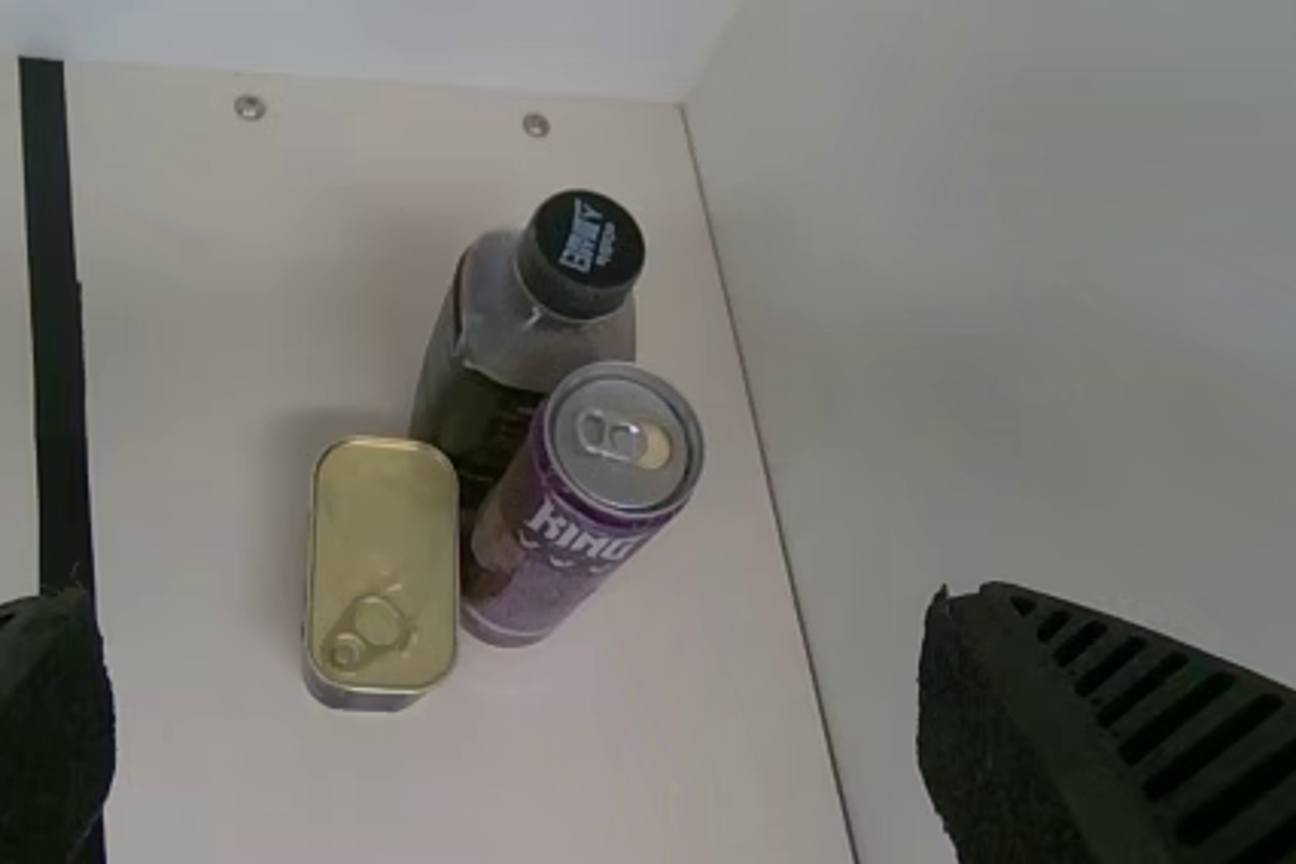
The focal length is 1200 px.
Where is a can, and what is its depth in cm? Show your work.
Location: (603, 473)
Edges: (519, 456), (624, 562)
Apparent size = sqrt((624 - 519)^2 + (562 - 456)^2) = 149 px
Real size ≈ 5.0 cm
Depth = focal length * real size / apparent size = 1200 * 5.0 / 149 = 40.3 cm
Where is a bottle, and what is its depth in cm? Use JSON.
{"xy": [543, 290], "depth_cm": 38.9}
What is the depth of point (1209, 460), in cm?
35.3
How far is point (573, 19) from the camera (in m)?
0.574
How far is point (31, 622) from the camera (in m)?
0.098
